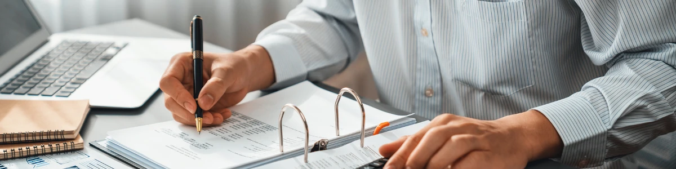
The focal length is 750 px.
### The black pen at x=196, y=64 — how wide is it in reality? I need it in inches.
0.4 in

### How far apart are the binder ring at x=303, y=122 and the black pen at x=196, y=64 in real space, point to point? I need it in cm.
22.8 cm

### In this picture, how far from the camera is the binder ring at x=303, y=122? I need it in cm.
70.8 cm

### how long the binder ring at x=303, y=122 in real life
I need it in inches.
2.4 in

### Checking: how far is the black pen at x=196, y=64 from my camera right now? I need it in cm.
88.3 cm

